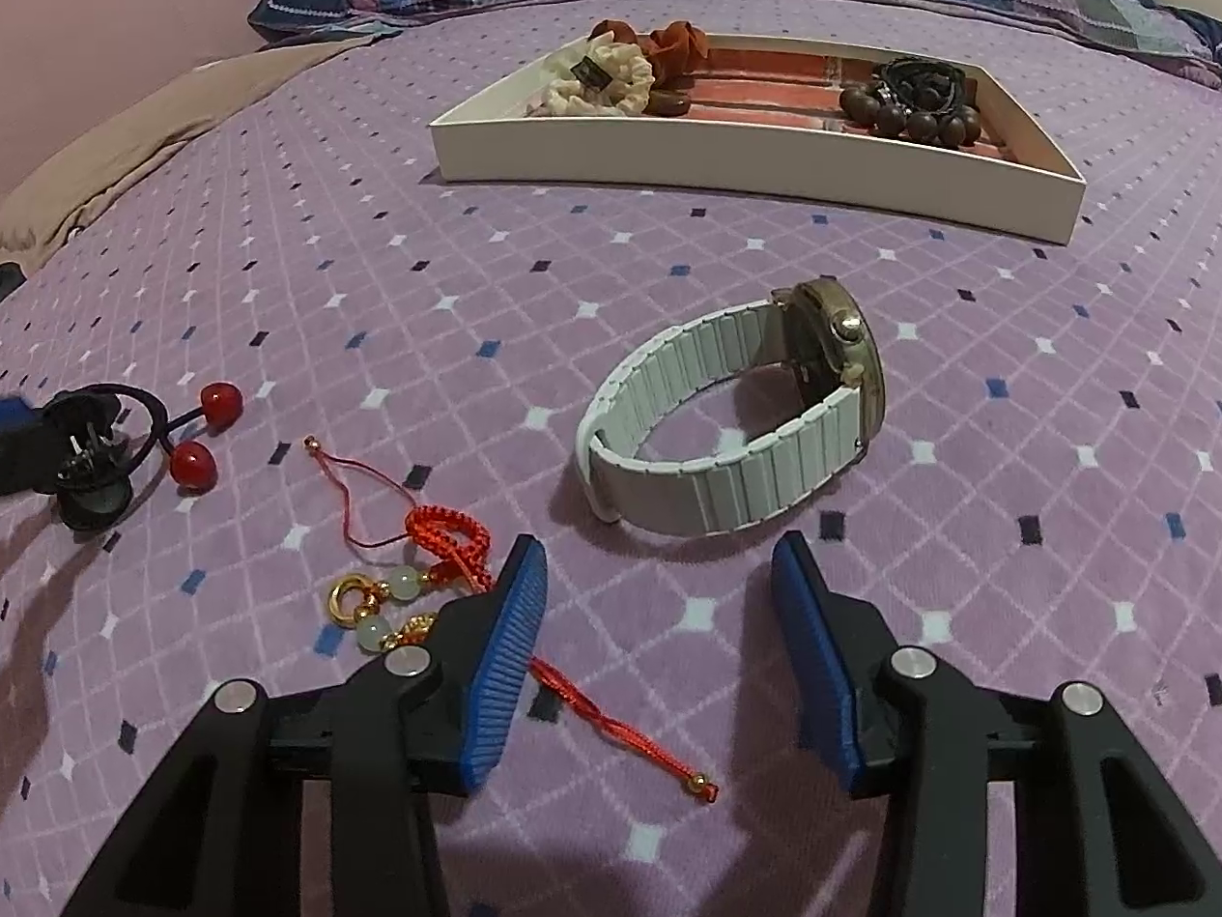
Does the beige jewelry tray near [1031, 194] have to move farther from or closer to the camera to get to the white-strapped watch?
closer
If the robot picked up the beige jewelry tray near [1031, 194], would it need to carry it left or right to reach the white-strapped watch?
left
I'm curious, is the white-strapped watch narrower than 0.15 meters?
Yes.
